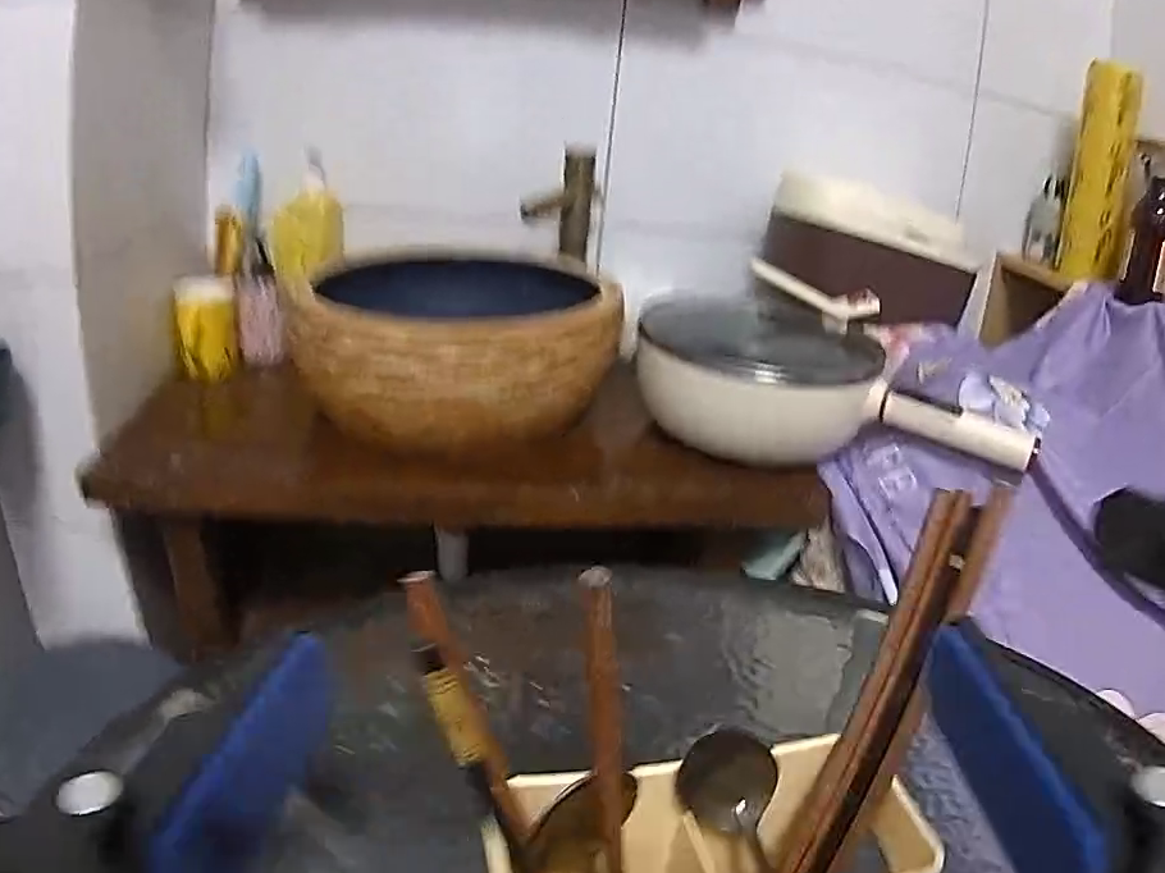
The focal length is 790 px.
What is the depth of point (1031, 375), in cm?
100.2
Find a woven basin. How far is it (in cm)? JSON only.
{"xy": [423, 351], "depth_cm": 71.5}
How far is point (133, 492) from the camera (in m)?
0.67
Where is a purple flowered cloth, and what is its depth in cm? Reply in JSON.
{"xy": [1155, 392], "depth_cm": 86.0}
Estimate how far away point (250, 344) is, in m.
0.96
